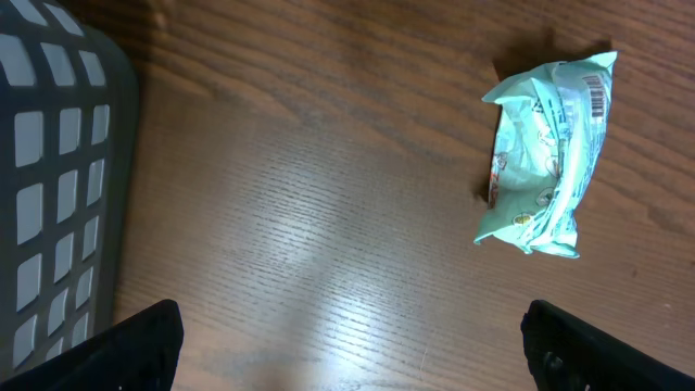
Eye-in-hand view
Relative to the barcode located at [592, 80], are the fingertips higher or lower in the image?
lower
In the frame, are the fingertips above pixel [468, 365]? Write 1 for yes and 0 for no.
1
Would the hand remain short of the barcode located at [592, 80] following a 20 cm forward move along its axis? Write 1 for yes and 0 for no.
0
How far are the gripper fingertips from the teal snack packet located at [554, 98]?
16.2 cm
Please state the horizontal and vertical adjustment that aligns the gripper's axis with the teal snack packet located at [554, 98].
10.7 cm right and 3.8 cm up
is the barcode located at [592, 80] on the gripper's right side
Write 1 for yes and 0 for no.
1
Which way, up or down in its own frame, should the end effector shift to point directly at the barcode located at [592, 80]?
up
